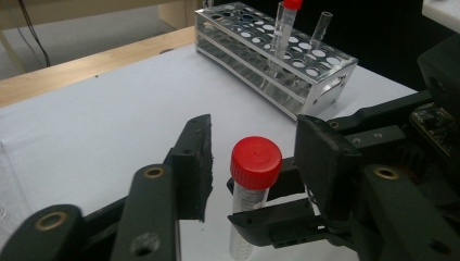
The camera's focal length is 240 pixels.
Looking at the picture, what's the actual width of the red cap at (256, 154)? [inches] 0.8
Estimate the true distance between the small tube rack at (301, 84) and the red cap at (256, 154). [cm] 22.7
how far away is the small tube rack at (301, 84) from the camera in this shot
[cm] 30.2
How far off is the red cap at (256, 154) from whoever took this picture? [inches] 4.0
